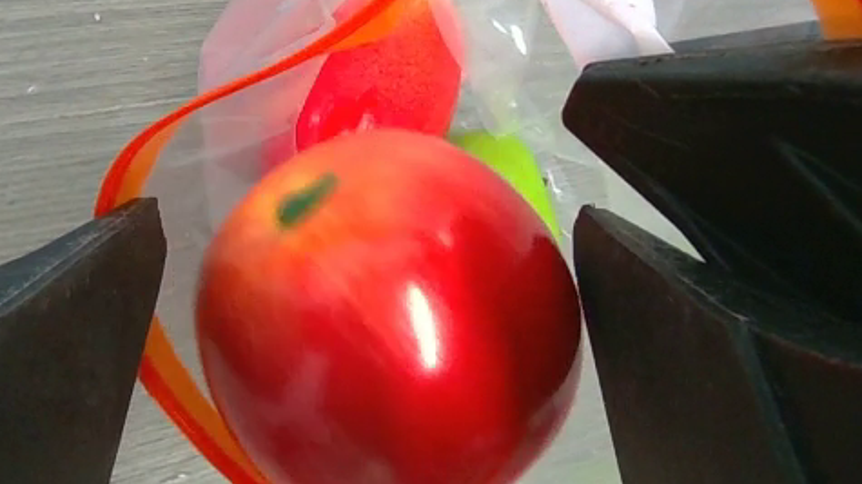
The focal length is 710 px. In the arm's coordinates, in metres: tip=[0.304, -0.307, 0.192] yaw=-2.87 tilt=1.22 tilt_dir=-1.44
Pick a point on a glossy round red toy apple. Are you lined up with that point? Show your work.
Glossy round red toy apple: at (387, 356)
Spot straight below the gripper: (367, 219)
Gap right in the image: about -0.008 m (measured in the arm's xy plane; from this camera angle, the point appears right of the landing spot)
Gap up in the image: about -0.028 m
Image right, in the arm's axes = (cos(yaw), sin(yaw)) = (cos(-2.87), sin(-2.87)) = (-0.963, -0.268)
Image up, in the arm's axes = (-sin(yaw), cos(yaw)) = (0.268, -0.963)
Move = gap right * image right + gap up * image up = -0.008 * (-0.963, -0.268) + (-0.028) * (0.268, -0.963) = (0.000, 0.029) m
Goal = tip + move = (0.304, -0.307) + (0.000, 0.029) = (0.304, -0.278) m
Length of the move = sqrt(0.000^2 + 0.029^2) = 0.029 m
Lined up (within 0.02 m)? 0.029 >= 0.02, so no
